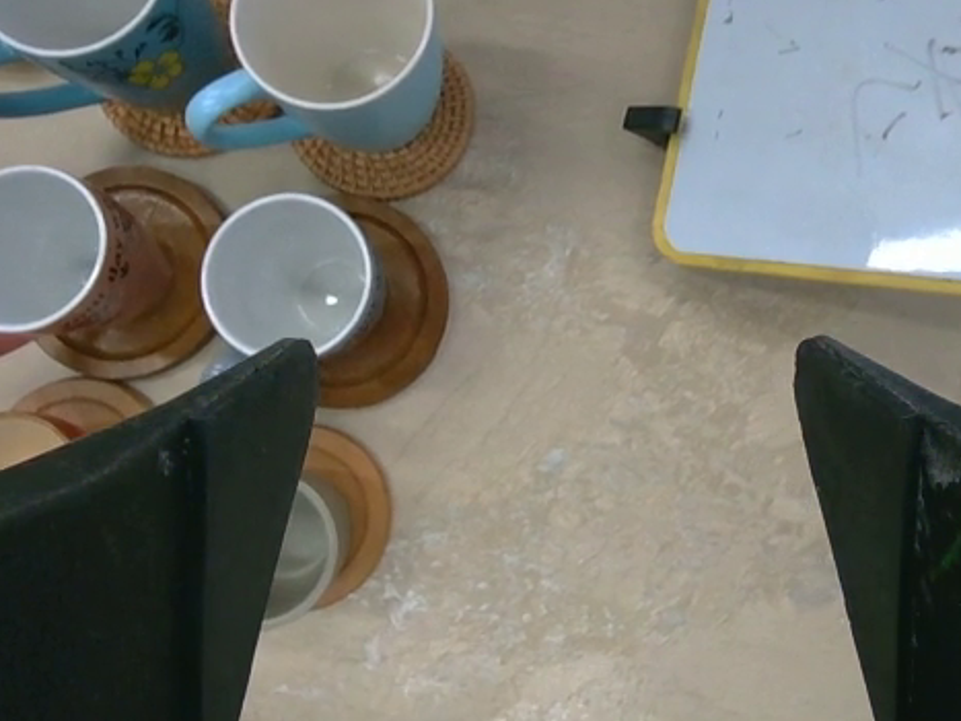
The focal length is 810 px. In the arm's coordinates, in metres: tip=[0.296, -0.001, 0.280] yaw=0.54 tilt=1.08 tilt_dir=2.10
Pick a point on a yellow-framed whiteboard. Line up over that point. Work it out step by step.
Yellow-framed whiteboard: at (916, 11)
Going straight down, the gripper lands at: (545, 395)
Offset right in the image: about 0.169 m
Offset up in the image: about 0.169 m
Image right, in the arm's axes = (cos(yaw), sin(yaw)) = (cos(0.54), sin(0.54)) = (0.858, 0.514)
Image up, in the arm's axes = (-sin(yaw), cos(yaw)) = (-0.514, 0.858)
Move = offset right * image right + offset up * image up = 0.169 * (0.858, 0.514) + 0.169 * (-0.514, 0.858) = (0.058, 0.232) m
Goal = tip + move = (0.296, -0.001) + (0.058, 0.232) = (0.354, 0.231) m
Length of the move = sqrt(0.058^2 + 0.232^2) = 0.239 m
Lined up already (within 0.02 m)? 0.239 >= 0.02, so no
